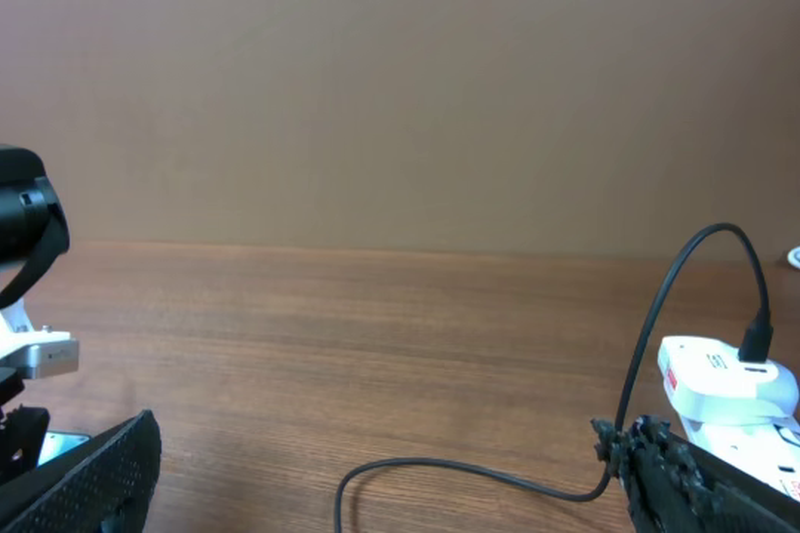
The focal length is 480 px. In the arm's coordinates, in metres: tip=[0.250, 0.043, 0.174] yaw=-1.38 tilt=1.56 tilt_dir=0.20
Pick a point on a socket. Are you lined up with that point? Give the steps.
Socket: pixel (731, 388)
Going straight down, the gripper lands: below the image
Gap right in the image ≈ 0.202 m
Gap up in the image ≈ 0.166 m
Image right, in the arm's axes = (cos(yaw), sin(yaw)) = (cos(-1.38), sin(-1.38)) = (0.190, -0.982)
Image up, in the arm's axes = (-sin(yaw), cos(yaw)) = (0.982, 0.190)
Move = gap right * image right + gap up * image up = 0.202 * (0.190, -0.982) + 0.166 * (0.982, 0.190) = (0.201, -0.167) m
Goal = tip + move = (0.250, 0.043) + (0.201, -0.167) = (0.451, -0.124) m
Distance to move = sqrt(0.201^2 + (-0.167)^2) = 0.261 m
Lined up (within 0.02 m)? 0.261 >= 0.02, so no
